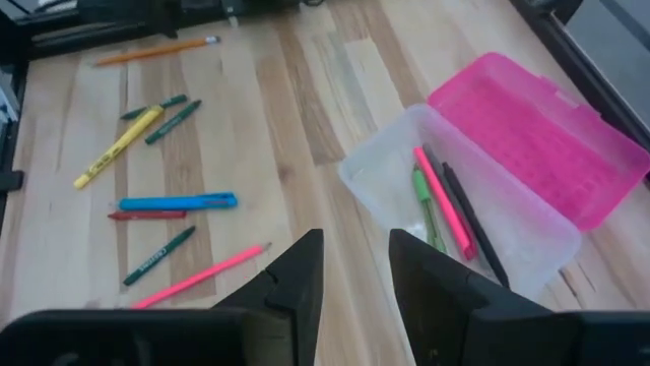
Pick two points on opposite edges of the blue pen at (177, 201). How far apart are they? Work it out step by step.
Actual span ≈ 13.2 cm
Edges: (119, 205), (235, 199)
Apparent span = sqrt((235 - 119)^2 + (205 - 199)^2) = 116 px
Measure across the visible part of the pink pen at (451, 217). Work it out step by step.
Actual span ≈ 13.3 cm
Edges: (414, 149), (473, 257)
Apparent span = sqrt((473 - 414)^2 + (257 - 149)^2) = 123 px
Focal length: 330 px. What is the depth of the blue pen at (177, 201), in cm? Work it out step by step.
Depth = focal length * actual span / apparent span = 330 * 13.2 / 116 = 37.6 cm
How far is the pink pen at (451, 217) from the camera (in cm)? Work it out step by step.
Depth = focal length * actual span / apparent span = 330 * 13.3 / 123 = 35.7 cm
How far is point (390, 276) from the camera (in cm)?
33.5
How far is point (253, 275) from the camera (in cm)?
34.1
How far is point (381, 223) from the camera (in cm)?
34.6
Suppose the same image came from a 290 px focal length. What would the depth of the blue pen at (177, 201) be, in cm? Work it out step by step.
Depth = focal length * actual span / apparent span = 290 * 13.2 / 116 = 33.0 cm
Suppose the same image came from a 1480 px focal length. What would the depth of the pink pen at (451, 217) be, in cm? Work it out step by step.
Depth = focal length * actual span / apparent span = 1480 * 13.3 / 123 = 160.0 cm
